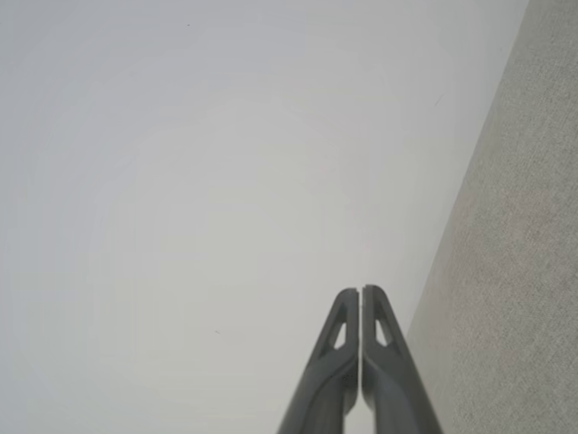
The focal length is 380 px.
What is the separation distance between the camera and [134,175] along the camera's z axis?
2.077 ft

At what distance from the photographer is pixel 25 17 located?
1.770 feet

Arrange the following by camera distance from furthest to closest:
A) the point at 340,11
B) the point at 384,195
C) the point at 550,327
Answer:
the point at 384,195 → the point at 340,11 → the point at 550,327

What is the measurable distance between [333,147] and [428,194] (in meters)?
0.175

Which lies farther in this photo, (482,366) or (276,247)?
(276,247)

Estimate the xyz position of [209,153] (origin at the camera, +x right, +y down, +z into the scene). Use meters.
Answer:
(-0.119, -0.096, 0.610)

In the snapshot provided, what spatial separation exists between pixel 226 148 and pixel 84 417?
0.701 metres

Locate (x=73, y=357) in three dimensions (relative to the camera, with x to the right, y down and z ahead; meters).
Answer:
(-0.423, 0.280, 0.803)

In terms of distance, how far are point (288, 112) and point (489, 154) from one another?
324 millimetres

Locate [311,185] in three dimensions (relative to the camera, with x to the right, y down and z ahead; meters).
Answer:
(0.038, -0.050, 0.616)

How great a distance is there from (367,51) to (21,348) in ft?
2.742

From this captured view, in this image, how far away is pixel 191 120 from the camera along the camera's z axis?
58.9cm

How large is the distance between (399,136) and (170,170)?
1.182 feet

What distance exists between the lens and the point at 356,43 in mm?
516

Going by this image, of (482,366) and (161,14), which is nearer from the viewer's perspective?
(482,366)

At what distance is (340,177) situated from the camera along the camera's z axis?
605mm

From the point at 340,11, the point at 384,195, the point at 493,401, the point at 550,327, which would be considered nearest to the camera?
the point at 550,327

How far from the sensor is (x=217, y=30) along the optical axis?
0.531 meters

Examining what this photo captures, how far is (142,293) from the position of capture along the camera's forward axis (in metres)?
0.726

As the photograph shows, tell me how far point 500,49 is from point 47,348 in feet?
3.132

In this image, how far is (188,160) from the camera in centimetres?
61.7

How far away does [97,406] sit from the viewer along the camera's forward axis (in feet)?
2.803

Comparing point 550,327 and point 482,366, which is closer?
point 550,327
